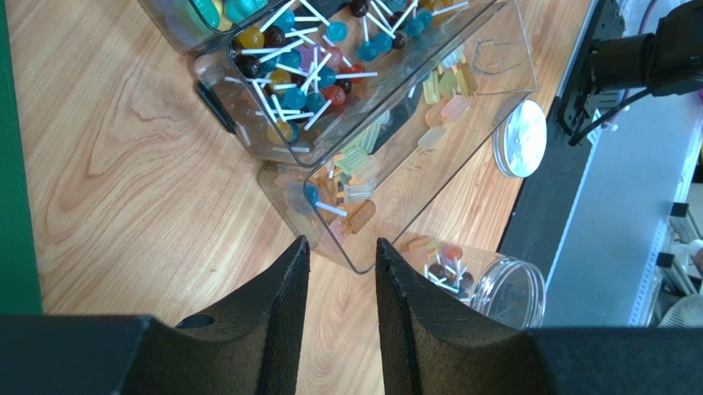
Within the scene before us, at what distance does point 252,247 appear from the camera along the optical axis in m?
0.27

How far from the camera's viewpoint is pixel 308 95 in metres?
0.26

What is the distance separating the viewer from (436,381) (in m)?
0.05

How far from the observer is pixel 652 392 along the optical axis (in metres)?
0.03

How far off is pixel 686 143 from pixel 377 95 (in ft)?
2.80

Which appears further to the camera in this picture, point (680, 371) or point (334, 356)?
point (334, 356)

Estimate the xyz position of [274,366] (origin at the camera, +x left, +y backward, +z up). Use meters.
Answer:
(0.014, -0.069, -0.030)

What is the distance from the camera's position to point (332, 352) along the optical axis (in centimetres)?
32.2

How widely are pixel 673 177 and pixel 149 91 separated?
3.094ft

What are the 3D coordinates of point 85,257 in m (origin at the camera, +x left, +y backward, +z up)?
(0.143, -0.210, -0.032)

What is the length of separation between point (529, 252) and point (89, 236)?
1.479 feet

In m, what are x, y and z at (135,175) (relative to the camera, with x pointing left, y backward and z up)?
(0.122, -0.221, 0.012)

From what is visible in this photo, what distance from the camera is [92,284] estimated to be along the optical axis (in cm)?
21.3

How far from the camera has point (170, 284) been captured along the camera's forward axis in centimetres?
23.9

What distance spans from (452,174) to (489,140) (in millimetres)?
74

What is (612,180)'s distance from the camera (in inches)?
24.01

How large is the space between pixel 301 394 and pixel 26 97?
263 mm

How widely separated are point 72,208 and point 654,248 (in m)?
0.92

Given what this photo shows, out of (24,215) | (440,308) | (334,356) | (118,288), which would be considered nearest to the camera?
(440,308)

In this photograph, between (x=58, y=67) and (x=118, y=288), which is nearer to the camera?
(x=58, y=67)

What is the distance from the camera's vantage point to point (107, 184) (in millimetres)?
213

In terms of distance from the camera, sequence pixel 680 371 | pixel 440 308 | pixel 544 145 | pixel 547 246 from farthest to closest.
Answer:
pixel 547 246 → pixel 544 145 → pixel 440 308 → pixel 680 371
